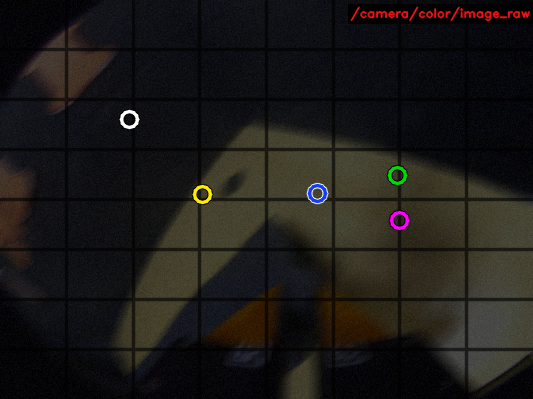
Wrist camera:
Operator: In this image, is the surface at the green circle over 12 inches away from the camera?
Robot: No
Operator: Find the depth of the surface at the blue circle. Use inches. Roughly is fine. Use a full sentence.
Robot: Relative to the camera, the surface at the blue circle sits at a depth of 9 inches.
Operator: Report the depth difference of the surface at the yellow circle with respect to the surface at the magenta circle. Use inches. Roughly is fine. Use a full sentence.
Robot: How much farther the surface at the yellow circle is than the surface at the magenta circle from the camera: 11 inches.
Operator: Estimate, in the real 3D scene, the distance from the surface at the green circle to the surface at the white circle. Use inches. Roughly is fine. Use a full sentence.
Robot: Measured point to point, the surface at the green circle and the surface at the white circle are 18 inches apart.
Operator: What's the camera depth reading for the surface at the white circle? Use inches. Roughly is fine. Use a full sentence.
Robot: From the lens, the surface at the white circle is about 13 inches away.
